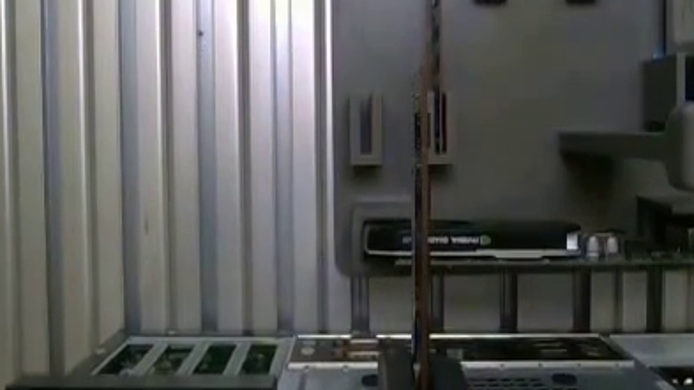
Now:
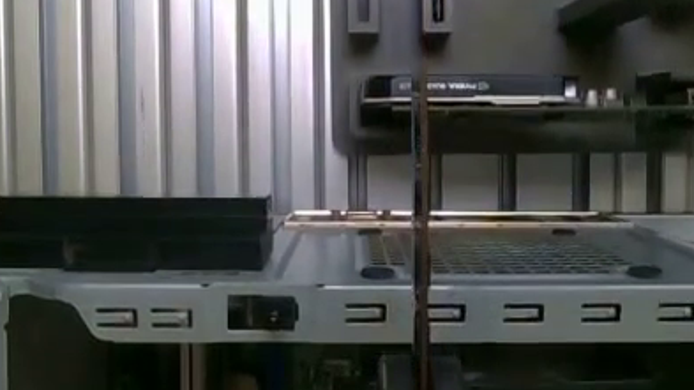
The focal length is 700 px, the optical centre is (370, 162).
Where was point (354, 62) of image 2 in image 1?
[356, 187]
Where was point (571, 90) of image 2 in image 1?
[573, 242]
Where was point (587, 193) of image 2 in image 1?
[586, 310]
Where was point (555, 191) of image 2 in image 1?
[556, 308]
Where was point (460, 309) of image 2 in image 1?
out of view
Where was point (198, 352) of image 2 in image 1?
out of view
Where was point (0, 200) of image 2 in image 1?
out of view
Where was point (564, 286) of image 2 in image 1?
out of view
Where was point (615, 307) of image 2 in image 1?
out of view
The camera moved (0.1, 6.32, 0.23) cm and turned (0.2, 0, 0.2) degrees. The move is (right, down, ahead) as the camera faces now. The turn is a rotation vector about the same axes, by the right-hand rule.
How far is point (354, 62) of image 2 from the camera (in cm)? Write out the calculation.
In image 1: (356, 187)
Lens distortion: small
With the camera's turn undone = (356, 187) rotated by (-0.2, 0, -0.2) degrees = (356, 189)
Parallax in y = 189 − 62 = 127 px
Pixels from centre = 189 − 162 = 27 px
Depth = (focal length × move down − pixels from centre × move ahead) ÷ parallax = (700 × 6.32 − 27 × 0.23) ÷ 127 = (4424 − 6.21) ÷ 127 = 4417.79 ÷ 127 = 34.8 cm
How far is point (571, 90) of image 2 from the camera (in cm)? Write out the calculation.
In image 1: (573, 242)
Lens distortion: small
With the camera's turn undone = (573, 242) rotated by (-0.2, 0, -0.2) degrees = (573, 244)
Parallax in y = 244 − 90 = 154 px
Pixels from centre = 244 − 162 = 82 px
Depth = (focal length × move down − pixels from centre × move ahead) ÷ parallax = (700 × 6.32 − 82 × 0.23) ÷ 154 = (4424 − 18.86) ÷ 154 = 4405.14 ÷ 154 = 28.6 cm
